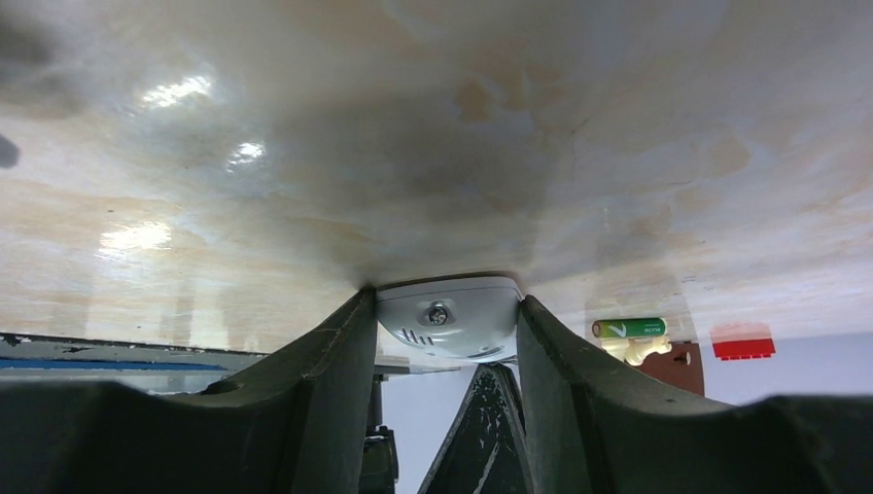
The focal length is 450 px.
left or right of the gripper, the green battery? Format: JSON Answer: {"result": "right"}
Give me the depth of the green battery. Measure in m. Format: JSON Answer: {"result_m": 0.260}
